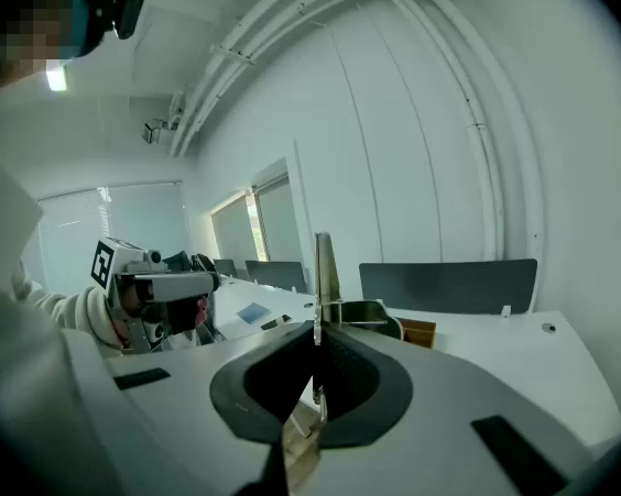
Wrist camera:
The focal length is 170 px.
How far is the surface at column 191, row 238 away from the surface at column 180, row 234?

approx 0.18m

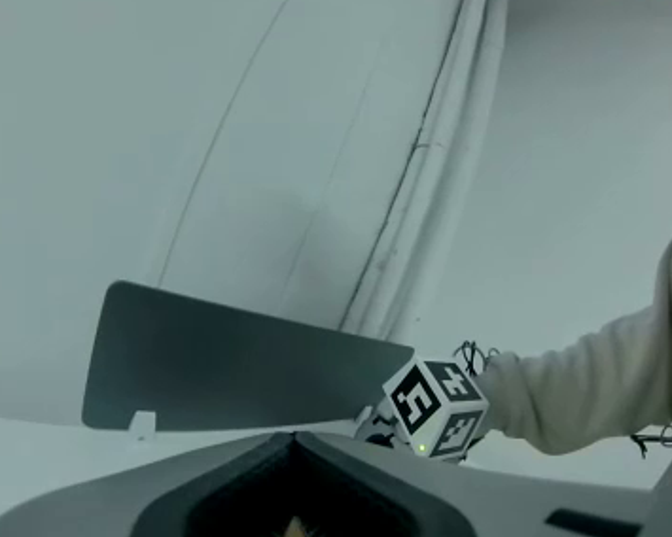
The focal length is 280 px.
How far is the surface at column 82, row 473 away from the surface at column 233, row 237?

approx 0.45m

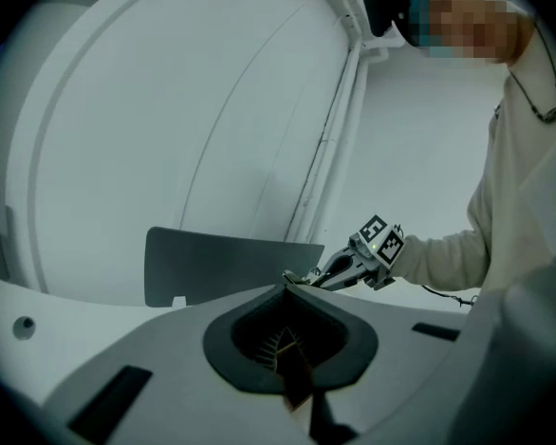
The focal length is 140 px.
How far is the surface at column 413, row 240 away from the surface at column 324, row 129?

approx 0.74m

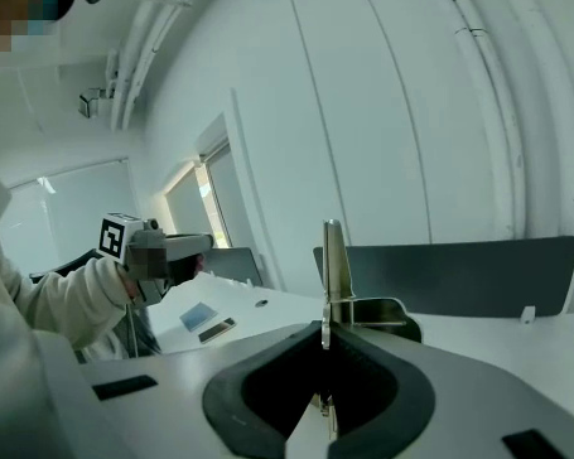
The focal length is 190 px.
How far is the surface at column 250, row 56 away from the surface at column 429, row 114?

approx 0.88m

